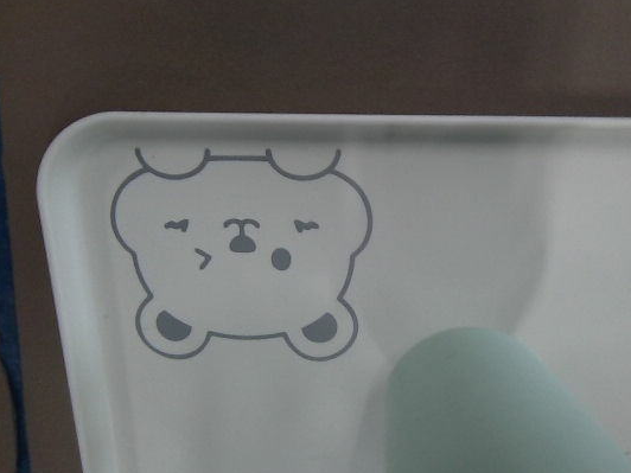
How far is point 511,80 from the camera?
0.197 meters

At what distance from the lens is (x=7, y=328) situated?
240 mm

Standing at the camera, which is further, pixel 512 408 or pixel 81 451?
pixel 81 451

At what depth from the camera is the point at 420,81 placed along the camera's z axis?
199mm

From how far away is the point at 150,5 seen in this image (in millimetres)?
198

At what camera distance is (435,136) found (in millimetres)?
203

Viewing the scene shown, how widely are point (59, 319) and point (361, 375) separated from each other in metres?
0.125

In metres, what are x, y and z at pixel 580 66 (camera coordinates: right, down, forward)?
(0.095, -0.061, 0.194)

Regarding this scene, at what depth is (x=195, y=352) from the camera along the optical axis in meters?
0.235

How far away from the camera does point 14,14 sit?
7.96 inches

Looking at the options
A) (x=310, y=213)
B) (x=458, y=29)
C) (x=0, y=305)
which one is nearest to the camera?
(x=458, y=29)

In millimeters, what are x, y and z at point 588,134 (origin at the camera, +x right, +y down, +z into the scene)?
(100, -38, 198)

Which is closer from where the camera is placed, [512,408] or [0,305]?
[512,408]

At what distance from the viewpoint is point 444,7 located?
0.630 feet

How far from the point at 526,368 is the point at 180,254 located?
0.140 m

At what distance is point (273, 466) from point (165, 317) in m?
0.086

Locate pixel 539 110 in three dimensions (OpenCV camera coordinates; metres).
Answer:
(0.082, -0.046, 0.199)

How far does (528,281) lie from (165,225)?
147 millimetres

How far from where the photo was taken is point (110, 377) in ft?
0.786

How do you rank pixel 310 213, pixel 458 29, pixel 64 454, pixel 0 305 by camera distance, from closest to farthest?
pixel 458 29 → pixel 310 213 → pixel 0 305 → pixel 64 454

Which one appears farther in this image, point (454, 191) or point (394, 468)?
point (454, 191)

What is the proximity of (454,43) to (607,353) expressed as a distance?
14.2cm

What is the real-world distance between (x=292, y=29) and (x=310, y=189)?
58 mm
